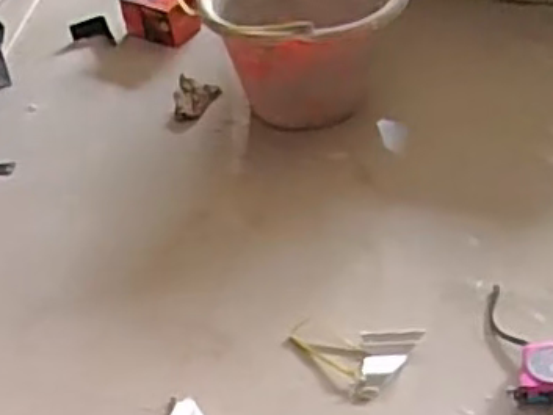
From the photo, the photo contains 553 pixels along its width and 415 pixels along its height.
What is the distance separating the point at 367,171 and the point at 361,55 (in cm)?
23.4

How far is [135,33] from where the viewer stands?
1753 mm

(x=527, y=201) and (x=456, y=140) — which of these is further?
(x=456, y=140)

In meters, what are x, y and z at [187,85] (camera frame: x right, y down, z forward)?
(-0.155, -0.210, 1.544)

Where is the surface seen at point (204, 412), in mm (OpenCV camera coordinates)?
(-84, 239, 1029)

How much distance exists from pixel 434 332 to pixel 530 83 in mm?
600

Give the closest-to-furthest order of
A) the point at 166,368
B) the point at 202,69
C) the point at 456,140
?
the point at 166,368, the point at 456,140, the point at 202,69

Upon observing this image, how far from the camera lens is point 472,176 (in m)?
1.30

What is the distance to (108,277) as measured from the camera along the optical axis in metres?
1.20

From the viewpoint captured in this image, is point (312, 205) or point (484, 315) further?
point (312, 205)

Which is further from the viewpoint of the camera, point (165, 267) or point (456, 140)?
point (456, 140)

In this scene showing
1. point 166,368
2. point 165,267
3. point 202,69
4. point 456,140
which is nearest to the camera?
point 166,368

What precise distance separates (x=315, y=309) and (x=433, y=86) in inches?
21.60

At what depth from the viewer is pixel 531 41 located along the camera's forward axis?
1.64m

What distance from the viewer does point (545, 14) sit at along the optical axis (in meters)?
1.72

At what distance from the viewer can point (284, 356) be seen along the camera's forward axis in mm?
1085

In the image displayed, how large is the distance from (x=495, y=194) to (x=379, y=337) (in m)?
0.31

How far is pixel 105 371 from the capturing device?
3.612 feet

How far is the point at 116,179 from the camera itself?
1.35m

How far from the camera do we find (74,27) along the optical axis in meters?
1.78

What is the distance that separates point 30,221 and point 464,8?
0.94 meters

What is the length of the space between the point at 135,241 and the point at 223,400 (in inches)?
11.63

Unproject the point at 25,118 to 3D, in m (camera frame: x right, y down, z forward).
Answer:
(-0.442, -0.157, 1.561)
